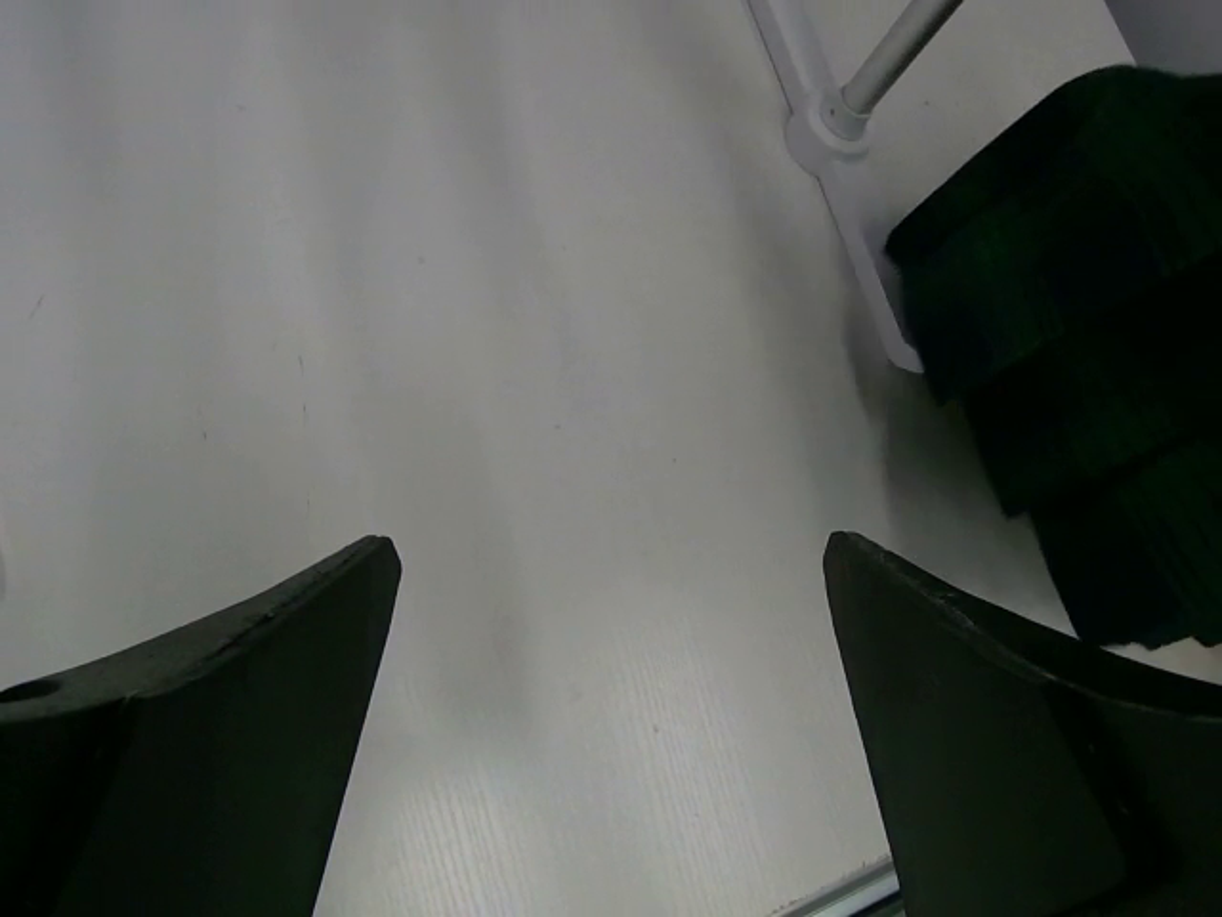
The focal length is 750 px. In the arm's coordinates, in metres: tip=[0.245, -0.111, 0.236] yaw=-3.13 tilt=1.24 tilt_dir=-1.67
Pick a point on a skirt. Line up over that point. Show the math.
Skirt: at (1089, 365)
Going straight down, the gripper lands at: (471, 642)
Gap right in the picture ≈ 0.277 m
Gap up in the picture ≈ 0.127 m
Picture right, in the arm's axes = (cos(yaw), sin(yaw)) = (cos(-3.13), sin(-3.13)) = (-1.000, -0.012)
Picture up, in the arm's axes = (-sin(yaw), cos(yaw)) = (0.012, -1.000)
Move = gap right * picture right + gap up * picture up = 0.277 * (-1.000, -0.012) + 0.127 * (0.012, -1.000) = (-0.275, -0.130) m
Target = tip + move = (0.245, -0.111) + (-0.275, -0.130) = (-0.030, -0.241) m
Length of the move = sqrt((-0.275)^2 + (-0.130)^2) = 0.304 m
Lined up before moving (within 0.02 m)? 0.304 >= 0.02, so no
